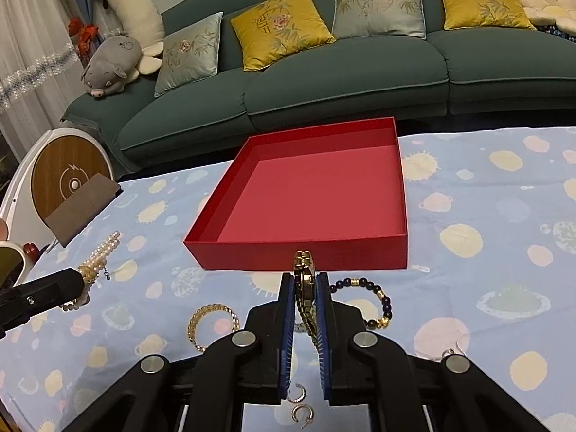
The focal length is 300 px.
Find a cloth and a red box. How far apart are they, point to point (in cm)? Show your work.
Cloth: at (551, 248), depth ~ 22.9 cm
Red box: at (324, 191), depth ~ 40.7 cm
Gap in the image plane ~ 23.6 cm
Depth gap = 40.7 - 22.9 = 17.8 cm
Total distance = sqrt(gap in the image plane**2 + depth gap**2) = sqrt(23.6**2 + 17.8**2) = 29.6 cm
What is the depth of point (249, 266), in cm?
31.9
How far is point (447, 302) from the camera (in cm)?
23.3
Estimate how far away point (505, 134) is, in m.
0.392
